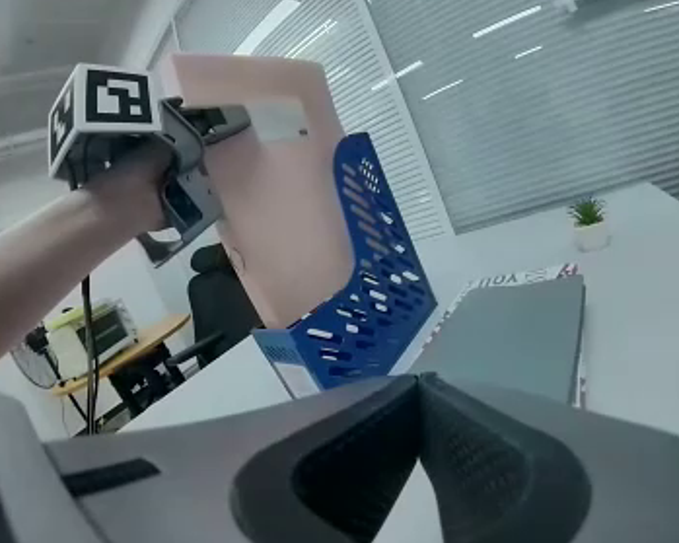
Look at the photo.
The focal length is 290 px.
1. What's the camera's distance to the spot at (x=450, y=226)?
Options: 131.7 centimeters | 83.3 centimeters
83.3 centimeters
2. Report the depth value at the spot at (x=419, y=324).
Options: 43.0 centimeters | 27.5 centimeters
43.0 centimeters
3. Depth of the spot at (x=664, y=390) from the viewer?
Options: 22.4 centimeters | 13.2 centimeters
13.2 centimeters
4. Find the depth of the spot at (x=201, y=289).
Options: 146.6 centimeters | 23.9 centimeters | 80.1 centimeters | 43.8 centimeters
146.6 centimeters
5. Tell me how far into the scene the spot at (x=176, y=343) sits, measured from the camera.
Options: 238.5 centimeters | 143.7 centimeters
238.5 centimeters
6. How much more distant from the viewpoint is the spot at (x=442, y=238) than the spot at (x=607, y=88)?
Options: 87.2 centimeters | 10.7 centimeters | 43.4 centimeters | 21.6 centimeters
43.4 centimeters
